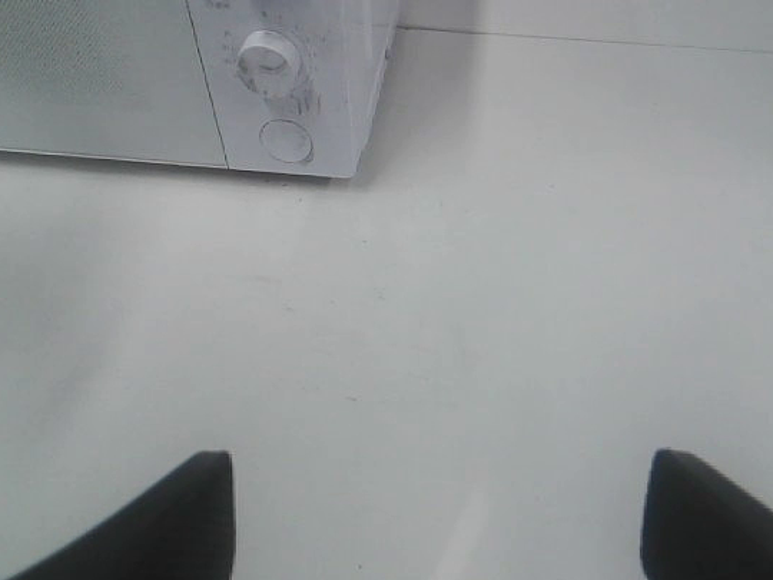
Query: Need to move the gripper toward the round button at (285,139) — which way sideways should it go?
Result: Left
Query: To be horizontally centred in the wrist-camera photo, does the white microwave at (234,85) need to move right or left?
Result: Right
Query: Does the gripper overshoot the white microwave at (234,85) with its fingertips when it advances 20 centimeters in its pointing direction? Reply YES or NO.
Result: NO
